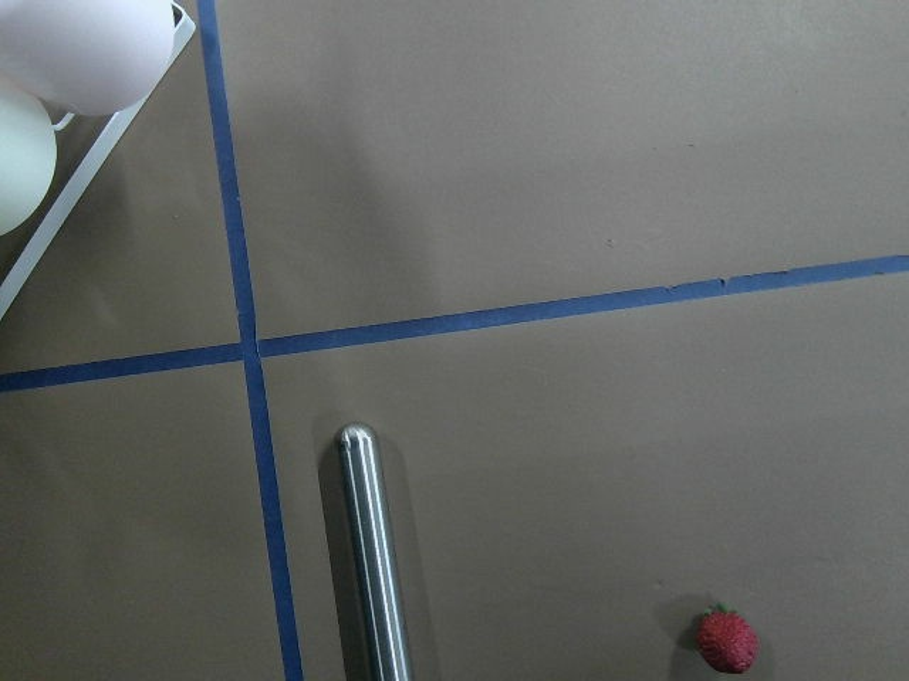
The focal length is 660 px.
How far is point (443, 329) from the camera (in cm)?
36.4
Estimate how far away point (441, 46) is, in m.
0.37
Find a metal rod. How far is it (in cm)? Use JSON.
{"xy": [358, 443], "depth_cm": 34.5}
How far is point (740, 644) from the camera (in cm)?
33.6
